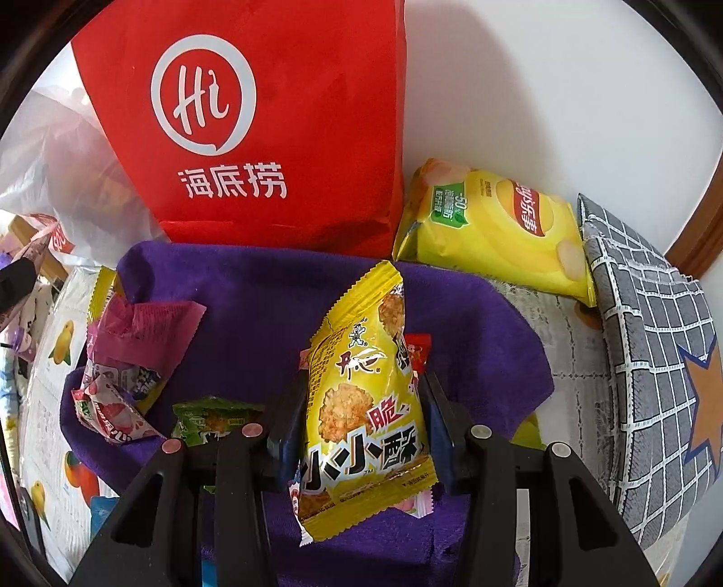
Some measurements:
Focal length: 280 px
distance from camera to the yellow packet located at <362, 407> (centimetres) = 7.8
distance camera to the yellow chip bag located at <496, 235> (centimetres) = 18.7
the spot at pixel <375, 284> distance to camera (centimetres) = 9.2
